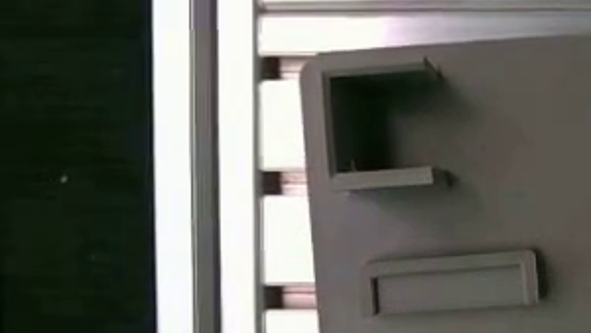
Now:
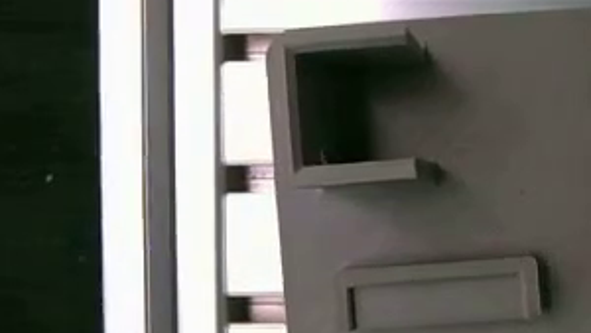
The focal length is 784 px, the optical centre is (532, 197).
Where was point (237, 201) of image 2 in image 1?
[273, 203]
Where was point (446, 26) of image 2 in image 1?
[457, 51]
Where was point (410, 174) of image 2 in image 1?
[428, 180]
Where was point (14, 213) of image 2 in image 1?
[30, 213]
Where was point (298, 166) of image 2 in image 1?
[332, 173]
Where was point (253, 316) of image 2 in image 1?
[285, 303]
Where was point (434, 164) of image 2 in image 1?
[447, 171]
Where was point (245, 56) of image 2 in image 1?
[280, 75]
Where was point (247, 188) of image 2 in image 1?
[281, 191]
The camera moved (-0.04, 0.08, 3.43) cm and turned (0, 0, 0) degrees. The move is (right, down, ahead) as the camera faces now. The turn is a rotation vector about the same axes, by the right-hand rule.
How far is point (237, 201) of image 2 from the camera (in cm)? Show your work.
In image 1: (273, 203)
Lens distortion: small
With the camera's turn undone = (273, 203) rotated by (0, 0, 0) degrees = (273, 203)
Shift in x = 273 - 237 = 36 px
Pixels from centre = 273 - 532 = -259 px
Depth = (focal length · move right - pixels from centre · move ahead) / shift = (784 · (-0.04) - (-259) · 3.43) / 36 = (-31.36 - (-888.37)) / 36 = 857.01 / 36 = 23.8 cm
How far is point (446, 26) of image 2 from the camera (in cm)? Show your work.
In image 1: (457, 51)
Lens distortion: small
With the camera's turn undone = (457, 51) rotated by (0, 0, 0) degrees = (457, 51)
Shift in y = 51 - 26 = 25 px
Pixels from centre = 51 - 197 = -146 px
Depth = (focal length · move down - pixels from centre · move ahead) / shift = (784 · 0.08 - (-146) · 3.43) / 25 = (62.72 - (-500.78)) / 25 = 563.5 / 25 = 22.5 cm
